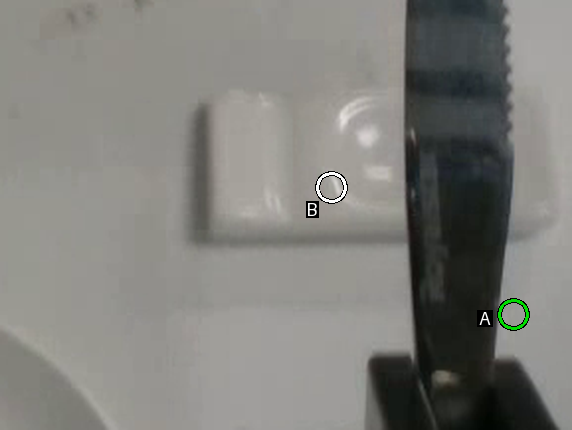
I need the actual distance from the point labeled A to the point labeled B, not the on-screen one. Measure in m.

0.071

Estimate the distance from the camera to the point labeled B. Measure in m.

0.347

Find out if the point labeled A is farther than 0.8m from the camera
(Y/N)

N

